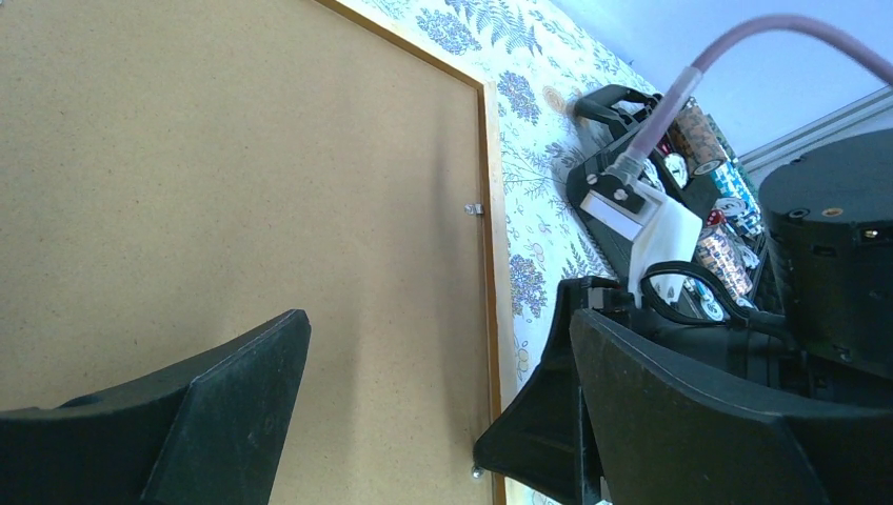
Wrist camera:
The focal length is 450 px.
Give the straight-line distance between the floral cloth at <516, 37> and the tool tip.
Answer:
About 17.0 inches
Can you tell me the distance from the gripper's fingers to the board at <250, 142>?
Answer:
About 6.8 inches
